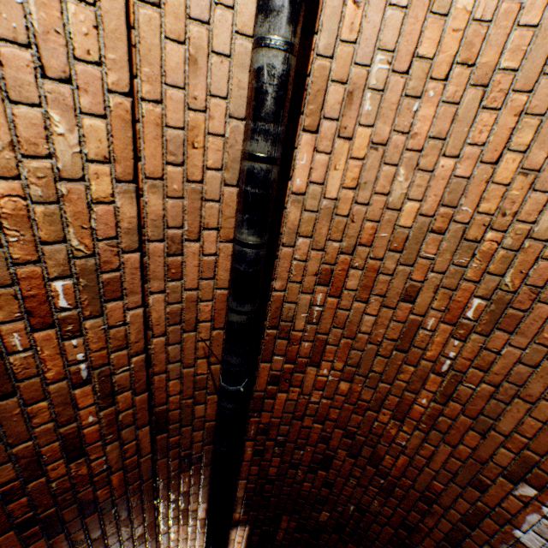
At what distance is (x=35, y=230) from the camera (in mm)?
1018

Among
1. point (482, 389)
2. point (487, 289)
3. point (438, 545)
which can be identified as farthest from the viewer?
point (438, 545)

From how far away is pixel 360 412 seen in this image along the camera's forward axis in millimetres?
2240

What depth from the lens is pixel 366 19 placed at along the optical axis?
47.8 inches

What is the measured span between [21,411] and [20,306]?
56 cm

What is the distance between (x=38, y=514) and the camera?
157cm

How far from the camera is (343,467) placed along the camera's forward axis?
2.55m

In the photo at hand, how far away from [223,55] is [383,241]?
4.09 ft

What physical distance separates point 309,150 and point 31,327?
1512 millimetres

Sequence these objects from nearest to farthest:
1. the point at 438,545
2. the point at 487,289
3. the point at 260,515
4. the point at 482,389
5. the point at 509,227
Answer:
the point at 509,227 → the point at 487,289 → the point at 482,389 → the point at 438,545 → the point at 260,515

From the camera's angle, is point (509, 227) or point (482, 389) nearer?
point (509, 227)

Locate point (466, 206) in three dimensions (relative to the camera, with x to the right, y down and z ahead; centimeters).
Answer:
(105, -37, 150)

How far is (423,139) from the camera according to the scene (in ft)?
4.63

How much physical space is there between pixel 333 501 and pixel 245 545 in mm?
1560

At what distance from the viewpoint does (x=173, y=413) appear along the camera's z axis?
2049 millimetres

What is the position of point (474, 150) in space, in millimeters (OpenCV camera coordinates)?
(1018, -628, 1390)

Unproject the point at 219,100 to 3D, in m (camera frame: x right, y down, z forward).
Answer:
(-0.25, -0.79, 1.25)

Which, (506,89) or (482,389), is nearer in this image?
(506,89)

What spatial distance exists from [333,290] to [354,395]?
963 mm

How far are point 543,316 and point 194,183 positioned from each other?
2.03 metres

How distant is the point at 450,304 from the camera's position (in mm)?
1710

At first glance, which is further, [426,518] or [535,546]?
[426,518]

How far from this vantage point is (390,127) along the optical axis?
140cm
